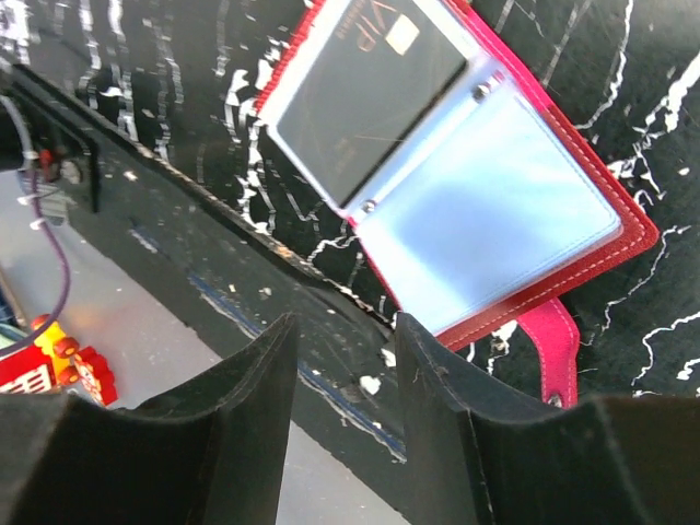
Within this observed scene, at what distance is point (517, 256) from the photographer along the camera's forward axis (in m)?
0.162

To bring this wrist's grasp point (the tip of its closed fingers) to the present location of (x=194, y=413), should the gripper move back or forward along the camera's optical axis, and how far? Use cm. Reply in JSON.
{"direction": "back", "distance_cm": 8.4}

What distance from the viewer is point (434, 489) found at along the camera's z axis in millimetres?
82

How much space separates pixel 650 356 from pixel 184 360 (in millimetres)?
355

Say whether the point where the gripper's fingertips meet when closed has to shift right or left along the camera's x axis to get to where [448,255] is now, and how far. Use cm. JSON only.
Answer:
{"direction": "right", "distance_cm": 4.3}

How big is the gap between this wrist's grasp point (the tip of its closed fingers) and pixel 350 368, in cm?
12.9

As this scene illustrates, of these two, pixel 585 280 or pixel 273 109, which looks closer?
pixel 585 280

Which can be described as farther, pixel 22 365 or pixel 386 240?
pixel 22 365

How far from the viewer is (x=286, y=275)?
272mm

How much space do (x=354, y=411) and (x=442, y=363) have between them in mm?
199

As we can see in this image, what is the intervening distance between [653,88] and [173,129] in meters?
0.252

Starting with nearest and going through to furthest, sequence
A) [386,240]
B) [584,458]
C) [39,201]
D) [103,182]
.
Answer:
[584,458] → [386,240] → [103,182] → [39,201]

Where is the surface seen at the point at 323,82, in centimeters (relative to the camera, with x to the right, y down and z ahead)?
(-1.2, -8.0, 18.4)

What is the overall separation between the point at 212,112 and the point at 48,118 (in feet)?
0.656

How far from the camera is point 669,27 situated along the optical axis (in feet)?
0.414

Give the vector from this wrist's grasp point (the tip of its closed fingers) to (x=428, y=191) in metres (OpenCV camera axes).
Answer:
(0.033, -0.051, 0.027)

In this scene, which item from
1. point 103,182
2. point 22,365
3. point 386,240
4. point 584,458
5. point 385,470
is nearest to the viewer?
point 584,458

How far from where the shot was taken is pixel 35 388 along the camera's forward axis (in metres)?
0.548

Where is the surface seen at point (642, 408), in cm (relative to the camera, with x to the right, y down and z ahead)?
(2.3, 1.1, 3.3)

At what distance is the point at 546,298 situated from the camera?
163 millimetres

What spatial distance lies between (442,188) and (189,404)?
0.429 feet

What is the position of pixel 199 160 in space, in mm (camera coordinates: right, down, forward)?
(-95, -67, 269)

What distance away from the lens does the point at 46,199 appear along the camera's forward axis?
1.393 feet

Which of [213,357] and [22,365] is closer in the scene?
[213,357]

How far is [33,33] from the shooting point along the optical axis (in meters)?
0.321

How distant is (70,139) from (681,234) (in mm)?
402

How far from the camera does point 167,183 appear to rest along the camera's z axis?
0.307 meters
